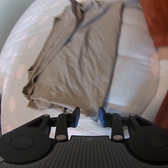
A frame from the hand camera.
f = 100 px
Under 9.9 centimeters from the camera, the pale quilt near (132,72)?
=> no
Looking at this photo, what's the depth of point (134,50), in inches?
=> Its depth is about 6.6 inches.
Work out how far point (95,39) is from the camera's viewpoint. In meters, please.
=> Depth: 0.211 meters.
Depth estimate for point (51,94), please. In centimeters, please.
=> Depth: 21.3 centimeters.
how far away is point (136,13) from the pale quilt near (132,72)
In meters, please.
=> Roughly 0.185 meters.
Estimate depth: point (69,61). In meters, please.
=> Somewhere near 0.223 meters.
